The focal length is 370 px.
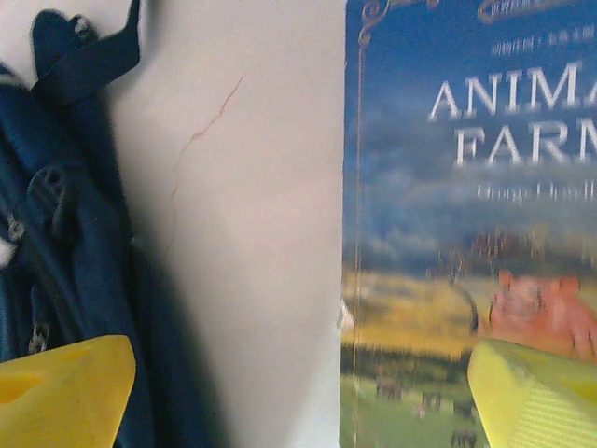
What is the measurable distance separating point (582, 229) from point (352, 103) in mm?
100

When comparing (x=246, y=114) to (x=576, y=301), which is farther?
(x=246, y=114)

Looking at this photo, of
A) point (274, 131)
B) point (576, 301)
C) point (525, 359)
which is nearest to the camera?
point (525, 359)

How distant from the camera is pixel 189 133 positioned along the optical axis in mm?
227

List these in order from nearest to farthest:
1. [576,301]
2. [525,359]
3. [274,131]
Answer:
[525,359] < [576,301] < [274,131]

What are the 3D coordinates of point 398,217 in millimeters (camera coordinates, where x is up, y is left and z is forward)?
(3, -44, 156)

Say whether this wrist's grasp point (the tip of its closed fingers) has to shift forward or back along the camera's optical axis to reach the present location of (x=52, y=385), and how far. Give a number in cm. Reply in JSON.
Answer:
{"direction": "back", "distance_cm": 2.7}

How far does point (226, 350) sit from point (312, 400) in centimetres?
6.0

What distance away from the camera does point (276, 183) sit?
19.8cm

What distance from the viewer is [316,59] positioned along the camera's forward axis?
183 millimetres

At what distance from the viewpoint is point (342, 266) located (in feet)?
0.555

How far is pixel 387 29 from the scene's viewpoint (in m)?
0.154

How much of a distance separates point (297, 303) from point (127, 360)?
4.40 inches

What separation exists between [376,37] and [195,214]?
141 mm

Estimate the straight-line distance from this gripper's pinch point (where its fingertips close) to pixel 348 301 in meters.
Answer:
0.078

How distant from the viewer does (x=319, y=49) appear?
18.2 centimetres

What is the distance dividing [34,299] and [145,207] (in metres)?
0.084

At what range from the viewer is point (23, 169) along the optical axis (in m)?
0.219

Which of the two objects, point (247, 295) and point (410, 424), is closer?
point (410, 424)

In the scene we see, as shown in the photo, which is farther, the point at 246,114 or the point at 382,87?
the point at 246,114

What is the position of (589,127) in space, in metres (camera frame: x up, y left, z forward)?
(0.032, -0.098, 0.121)

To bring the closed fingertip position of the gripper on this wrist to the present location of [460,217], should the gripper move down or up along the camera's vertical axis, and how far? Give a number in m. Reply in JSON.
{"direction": "up", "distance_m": 0.036}

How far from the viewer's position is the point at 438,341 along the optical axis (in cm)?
15.0

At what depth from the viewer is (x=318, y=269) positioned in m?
0.188

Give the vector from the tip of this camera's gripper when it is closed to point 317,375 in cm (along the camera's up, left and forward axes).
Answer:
(-4.6, -1.0, 9.8)

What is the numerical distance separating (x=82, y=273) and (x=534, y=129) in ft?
0.722

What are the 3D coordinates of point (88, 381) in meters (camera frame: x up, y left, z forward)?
(-0.033, 0.044, 0.076)
